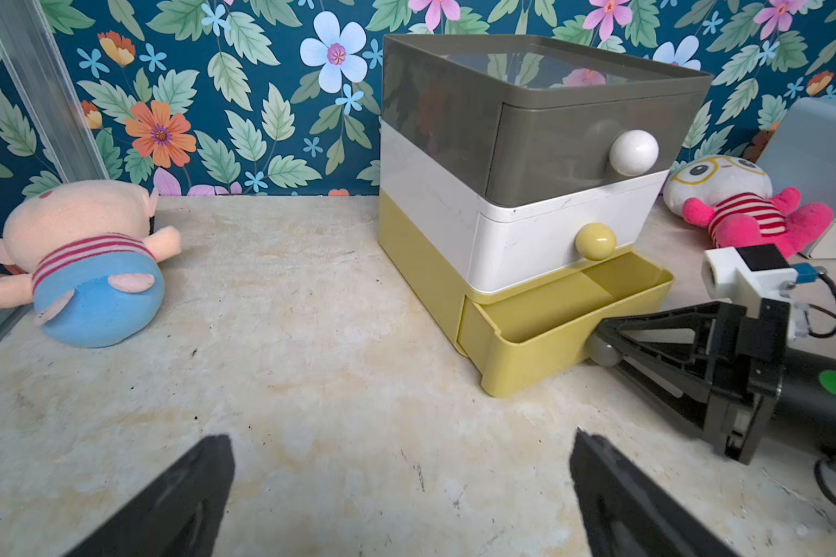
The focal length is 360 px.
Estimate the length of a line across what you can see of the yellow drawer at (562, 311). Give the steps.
Physical size: about 19.6 cm
Edges: (468, 356), (659, 266)
Size in pixels = sqrt((659 - 468)^2 + (356 - 266)^2) = 211 px
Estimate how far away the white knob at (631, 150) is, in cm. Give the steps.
Physical size: about 2.8 cm
Edges: (618, 137), (649, 168)
Size in pixels = sqrt((649 - 618)^2 + (168 - 137)^2) = 44 px
Distance from the camera = focal length * physical size / size in pixels = 360 * 2.8 / 44 = 22.9 cm
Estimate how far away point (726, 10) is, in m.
0.514
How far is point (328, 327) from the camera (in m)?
0.347
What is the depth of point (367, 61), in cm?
49.5
